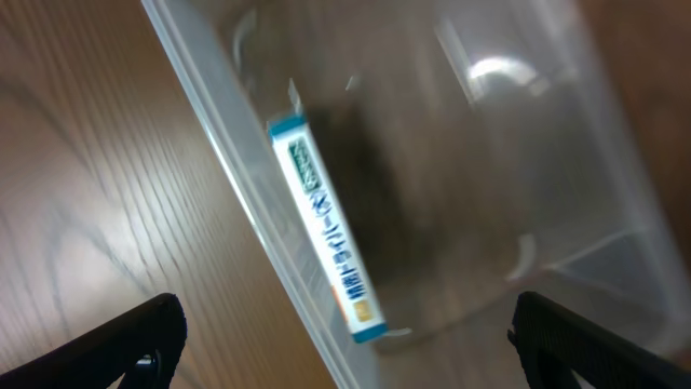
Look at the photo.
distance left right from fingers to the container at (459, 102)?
Right 9.0 centimeters
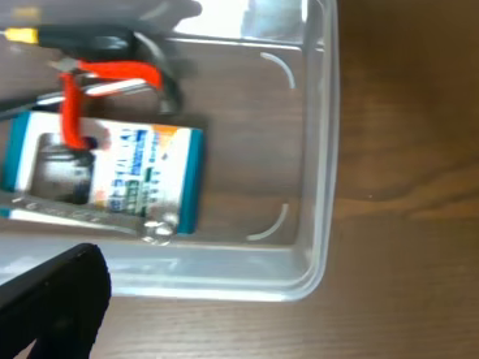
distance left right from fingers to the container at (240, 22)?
Left 4.5 centimeters
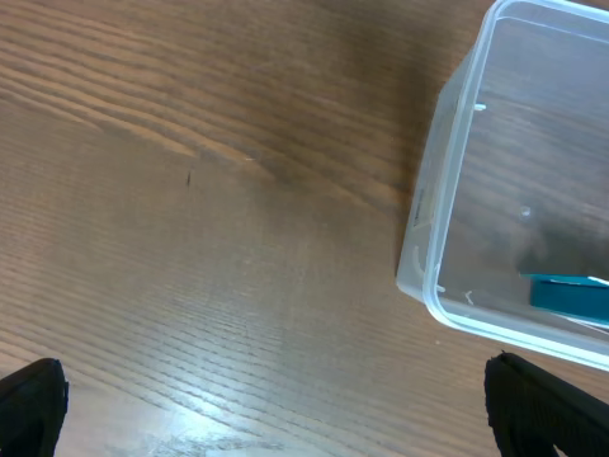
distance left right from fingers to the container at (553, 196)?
Right 20.1 centimeters
